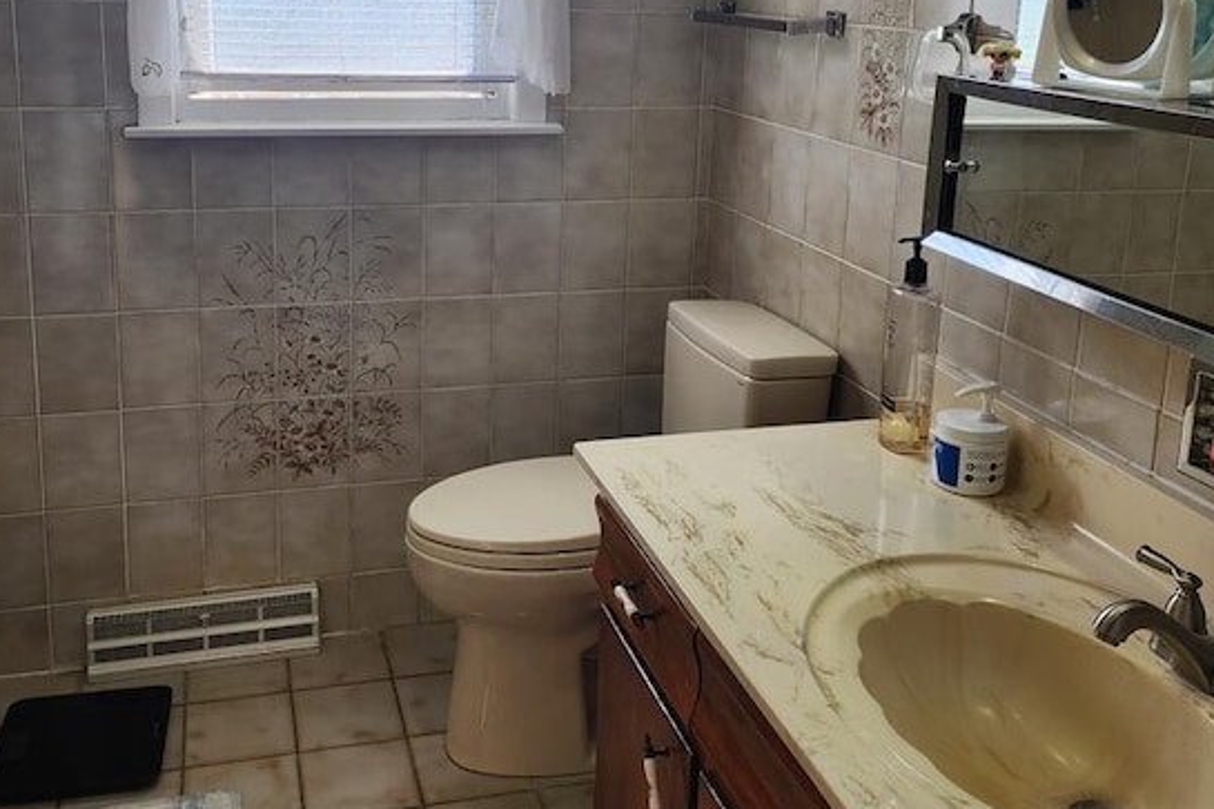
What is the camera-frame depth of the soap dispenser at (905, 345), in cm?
199.2
